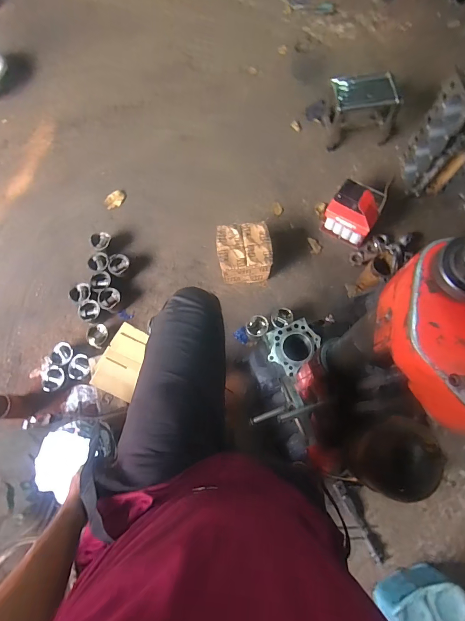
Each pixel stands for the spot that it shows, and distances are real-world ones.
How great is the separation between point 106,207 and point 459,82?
59.63 inches

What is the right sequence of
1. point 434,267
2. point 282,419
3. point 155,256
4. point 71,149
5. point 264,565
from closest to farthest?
point 264,565
point 434,267
point 282,419
point 155,256
point 71,149

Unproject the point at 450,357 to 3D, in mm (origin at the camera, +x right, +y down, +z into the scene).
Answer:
(188, 40, 286)

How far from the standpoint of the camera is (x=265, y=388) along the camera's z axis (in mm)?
1246

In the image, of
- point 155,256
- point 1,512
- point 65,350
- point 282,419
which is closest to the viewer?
point 282,419

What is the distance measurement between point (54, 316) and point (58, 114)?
112.1 cm

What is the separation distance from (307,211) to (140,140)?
98.3 centimetres

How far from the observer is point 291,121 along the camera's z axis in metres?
1.74

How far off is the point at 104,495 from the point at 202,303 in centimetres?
31.7

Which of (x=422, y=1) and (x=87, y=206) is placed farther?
(x=422, y=1)

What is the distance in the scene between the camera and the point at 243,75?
189.8cm

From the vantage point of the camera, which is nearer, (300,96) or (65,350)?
(65,350)

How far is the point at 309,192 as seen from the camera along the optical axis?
1599 millimetres

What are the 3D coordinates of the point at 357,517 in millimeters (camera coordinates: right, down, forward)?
(444, 737, 1183)

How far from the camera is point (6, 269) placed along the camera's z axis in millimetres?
1540

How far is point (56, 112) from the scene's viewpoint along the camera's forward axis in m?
1.77

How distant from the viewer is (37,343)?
1.45 m

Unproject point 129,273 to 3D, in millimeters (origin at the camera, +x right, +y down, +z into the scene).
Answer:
(-461, -165, 1485)

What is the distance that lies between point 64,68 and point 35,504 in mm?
2110

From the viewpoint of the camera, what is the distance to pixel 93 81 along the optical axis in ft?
6.01

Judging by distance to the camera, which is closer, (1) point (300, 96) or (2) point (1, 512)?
(2) point (1, 512)

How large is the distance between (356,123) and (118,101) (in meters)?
1.28

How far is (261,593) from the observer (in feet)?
0.74
